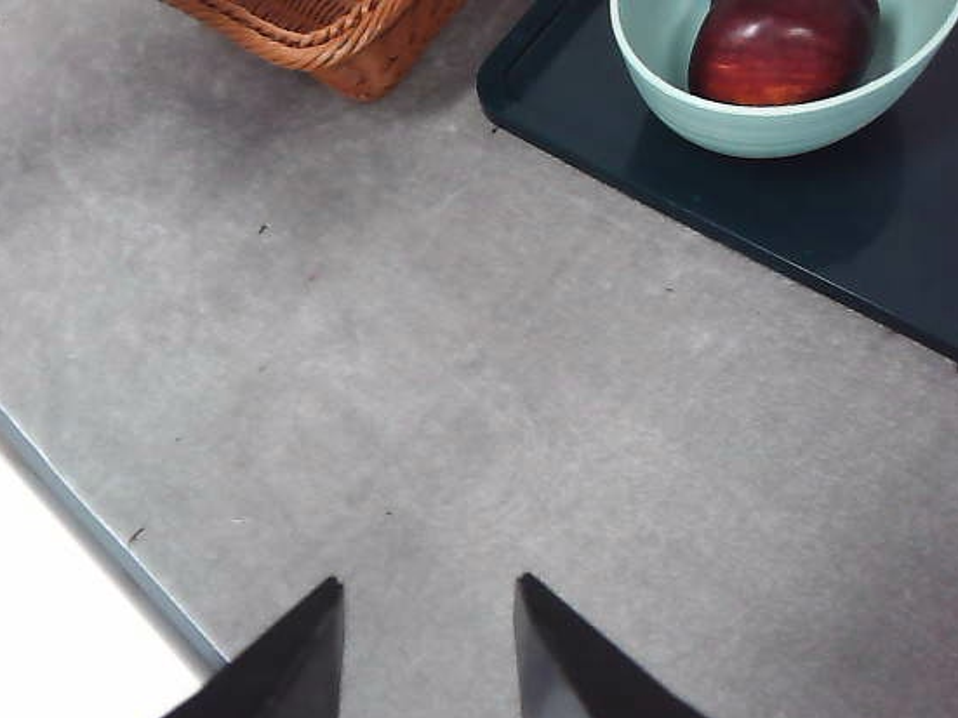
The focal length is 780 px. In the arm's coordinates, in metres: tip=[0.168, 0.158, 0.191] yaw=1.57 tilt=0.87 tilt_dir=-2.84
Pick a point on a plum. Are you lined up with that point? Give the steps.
Plum: at (783, 49)
Where the gripper would land if it went straight down: (587, 705)
Offset right in the picture ≈ 0.094 m
Offset up in the picture ≈ 0.211 m
Picture right, in the arm's axes = (cos(yaw), sin(yaw)) = (cos(1.57), sin(1.57)) = (0.001, 1.000)
Picture up, in the arm's axes = (-sin(yaw), cos(yaw)) = (-1.000, 0.001)
Move = offset right × picture right + offset up × picture up = 0.094 × (0.001, 1.000) + 0.211 × (-1.000, 0.001) = (-0.211, 0.094) m
New position = tip + move = (0.168, 0.158) + (-0.211, 0.094) = (-0.043, 0.252) m
Distance to move = √((-0.211)² + 0.094²) = 0.231 m
Lined up (within 0.02 m)? 0.231 ≥ 0.02, so no
